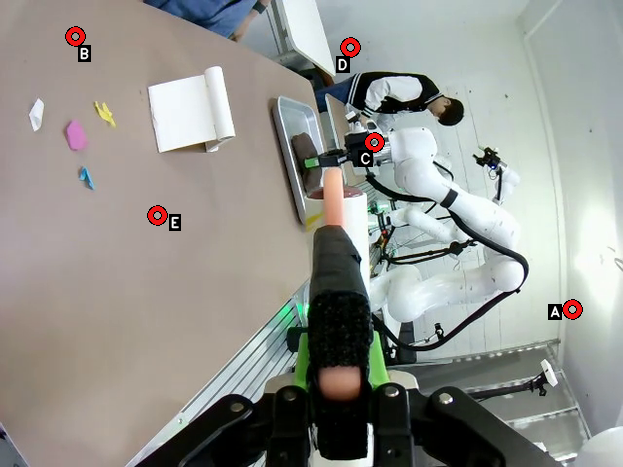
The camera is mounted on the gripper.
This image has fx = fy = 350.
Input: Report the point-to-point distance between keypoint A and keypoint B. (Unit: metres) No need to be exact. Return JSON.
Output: {"value_m": 4.4}
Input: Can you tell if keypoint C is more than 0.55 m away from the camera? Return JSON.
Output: {"value": true}
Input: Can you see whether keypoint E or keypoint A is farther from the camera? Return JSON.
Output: {"value": "keypoint A"}
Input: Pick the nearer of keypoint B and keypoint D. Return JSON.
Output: {"value": "keypoint B"}
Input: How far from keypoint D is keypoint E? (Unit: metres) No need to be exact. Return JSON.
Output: {"value_m": 3.7}
